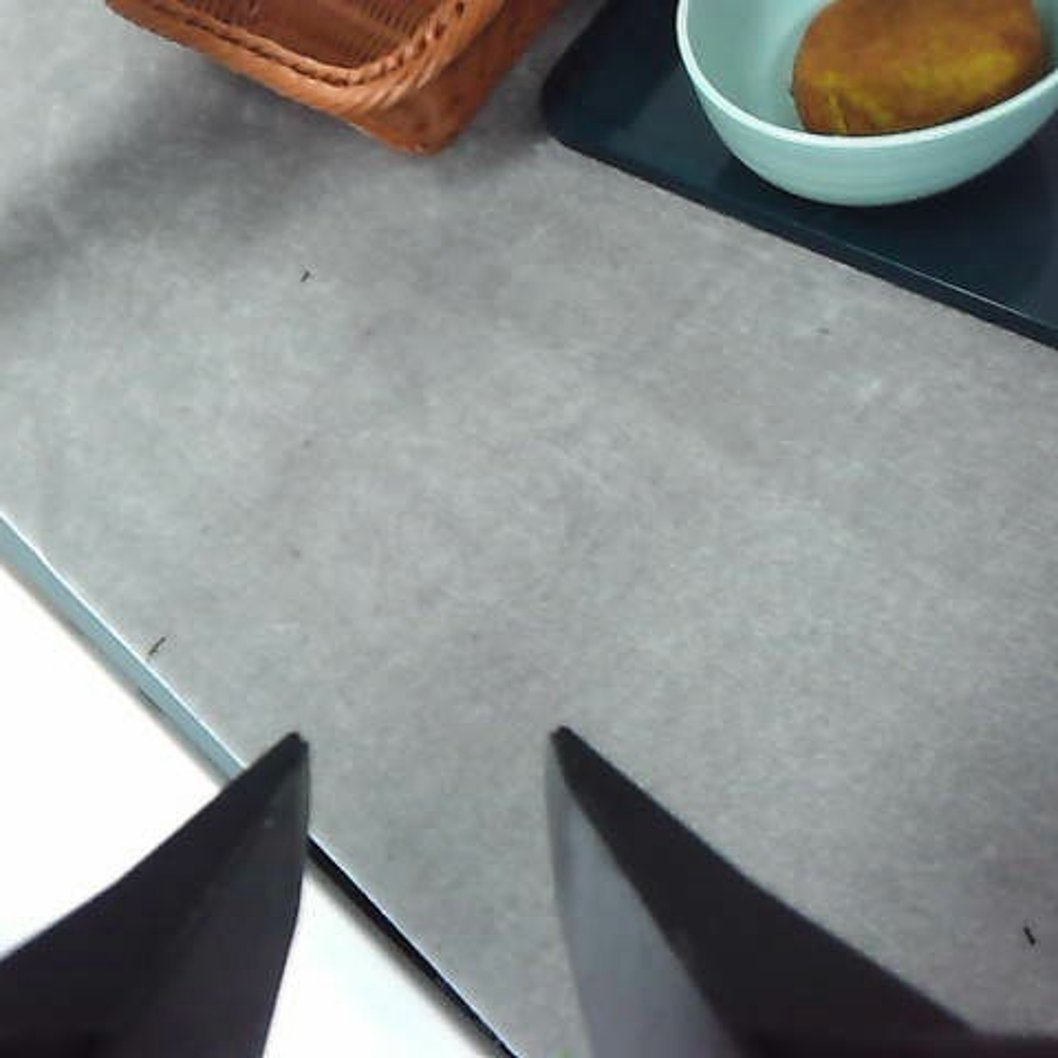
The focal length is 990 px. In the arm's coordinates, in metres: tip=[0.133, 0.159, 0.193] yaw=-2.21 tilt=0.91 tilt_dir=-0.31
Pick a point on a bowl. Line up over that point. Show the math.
Bowl: at (845, 166)
Going straight down, the gripper lands at: (661, 913)
Gap right in the picture: about 0.078 m
Gap up in the picture: about 0.190 m
Picture right, in the arm's axes = (cos(yaw), sin(yaw)) = (cos(-2.21), sin(-2.21)) = (-0.597, -0.803)
Picture up, in the arm's axes = (-sin(yaw), cos(yaw)) = (0.803, -0.597)
Move = gap right * picture right + gap up * picture up = 0.078 * (-0.597, -0.803) + 0.190 * (0.803, -0.597) = (0.106, -0.176) m
New position = tip + move = (0.133, 0.159) + (0.106, -0.176) = (0.239, -0.017) m
Distance to move = sqrt(0.106^2 + (-0.176)^2) = 0.205 m
Lined up before the move (within 0.02 m)? 0.205 >= 0.02, so no
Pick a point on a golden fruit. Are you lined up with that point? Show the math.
Golden fruit: at (918, 60)
Going straight down, the gripper lands at: (661, 913)
Gap right in the picture: about 0.104 m
Gap up in the picture: about 0.224 m
Picture right, in the arm's axes = (cos(yaw), sin(yaw)) = (cos(-2.21), sin(-2.21)) = (-0.597, -0.803)
Picture up, in the arm's axes = (-sin(yaw), cos(yaw)) = (0.803, -0.597)
Move = gap right * picture right + gap up * picture up = 0.104 * (-0.597, -0.803) + 0.224 * (0.803, -0.597) = (0.118, -0.217) m
New position = tip + move = (0.133, 0.159) + (0.118, -0.217) = (0.251, -0.058) m
Distance to move = sqrt(0.118^2 + (-0.217)^2) = 0.247 m
Lined up (within 0.02 m)? 0.247 >= 0.02, so no
